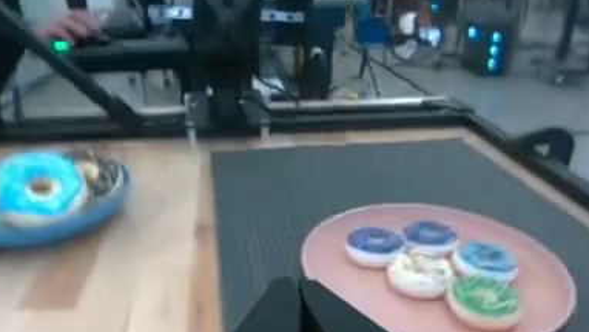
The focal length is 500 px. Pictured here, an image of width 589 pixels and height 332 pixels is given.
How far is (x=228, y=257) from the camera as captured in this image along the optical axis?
1.441 feet

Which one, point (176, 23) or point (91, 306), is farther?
point (176, 23)

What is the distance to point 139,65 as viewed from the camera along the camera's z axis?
1.115 meters

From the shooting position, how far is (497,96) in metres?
3.779

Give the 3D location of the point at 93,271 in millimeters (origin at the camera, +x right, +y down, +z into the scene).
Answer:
(-176, 91, 416)

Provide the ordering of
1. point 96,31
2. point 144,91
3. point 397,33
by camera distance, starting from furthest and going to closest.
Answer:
point 397,33 → point 96,31 → point 144,91

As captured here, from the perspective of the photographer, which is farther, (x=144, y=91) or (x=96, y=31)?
(x=96, y=31)

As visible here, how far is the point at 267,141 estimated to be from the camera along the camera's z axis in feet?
2.395

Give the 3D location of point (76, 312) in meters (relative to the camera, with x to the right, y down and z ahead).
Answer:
(-0.168, 0.112, 0.362)

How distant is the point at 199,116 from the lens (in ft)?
2.442

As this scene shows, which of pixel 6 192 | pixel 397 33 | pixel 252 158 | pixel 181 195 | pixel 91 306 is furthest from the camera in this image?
pixel 397 33

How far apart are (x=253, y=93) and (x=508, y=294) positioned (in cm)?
48.0

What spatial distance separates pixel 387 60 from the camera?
151.66 inches

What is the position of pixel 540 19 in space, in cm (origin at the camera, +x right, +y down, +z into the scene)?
(193.3, -114.7, 426.3)

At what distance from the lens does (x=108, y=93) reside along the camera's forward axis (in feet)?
2.337

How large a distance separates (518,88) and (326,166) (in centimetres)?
371.8

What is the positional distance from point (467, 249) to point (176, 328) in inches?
9.58

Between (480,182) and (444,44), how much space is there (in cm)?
373.5

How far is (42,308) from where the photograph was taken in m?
0.366

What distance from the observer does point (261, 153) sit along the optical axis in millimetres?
682

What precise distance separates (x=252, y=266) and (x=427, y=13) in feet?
12.768

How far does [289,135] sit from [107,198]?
13.37 inches
